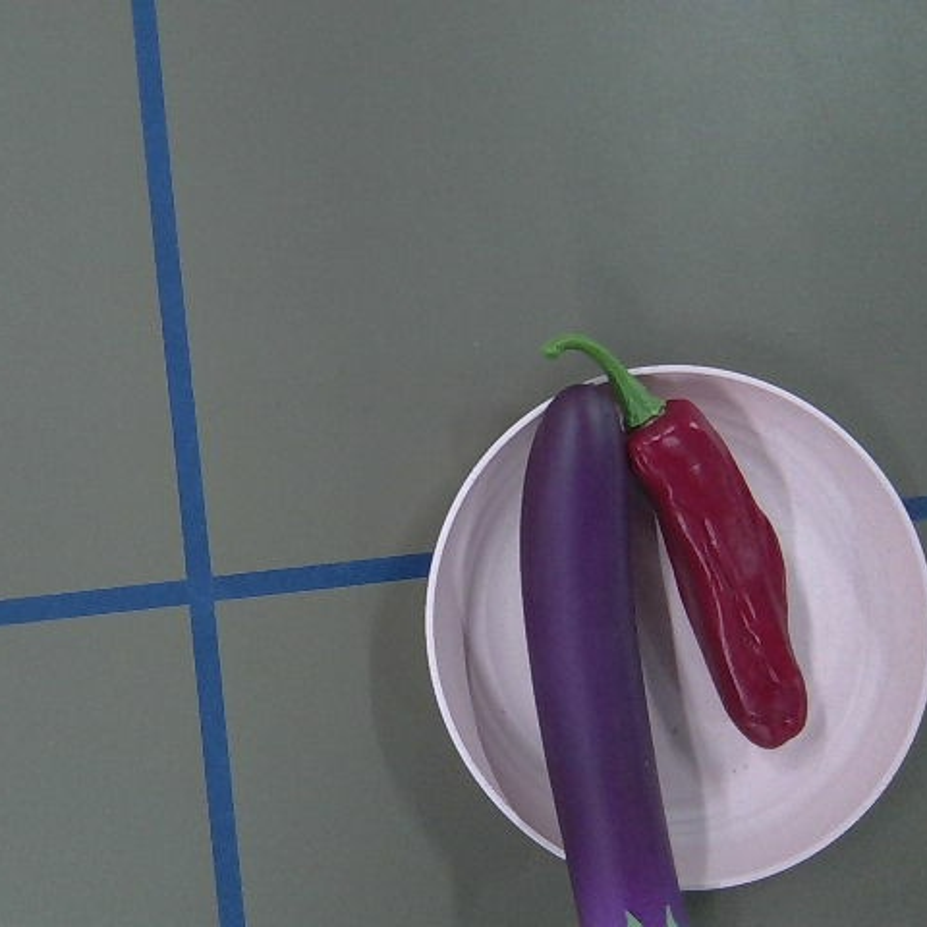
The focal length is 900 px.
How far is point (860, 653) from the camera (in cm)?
36.9
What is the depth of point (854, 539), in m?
0.371
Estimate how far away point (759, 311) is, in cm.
38.7
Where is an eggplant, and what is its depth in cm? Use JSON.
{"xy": [593, 657], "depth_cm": 31.4}
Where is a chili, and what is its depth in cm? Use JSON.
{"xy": [721, 568], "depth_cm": 34.2}
